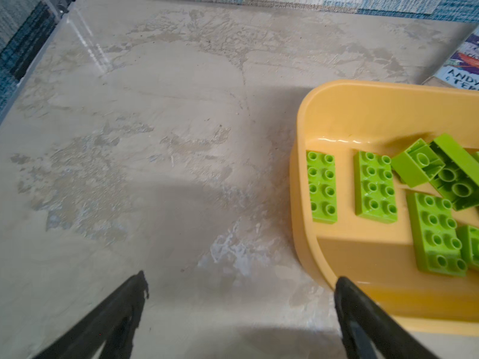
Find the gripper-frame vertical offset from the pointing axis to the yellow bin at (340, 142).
Up 0.8 in.

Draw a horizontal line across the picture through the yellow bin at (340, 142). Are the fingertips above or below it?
Below.

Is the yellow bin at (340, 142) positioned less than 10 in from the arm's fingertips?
Yes.

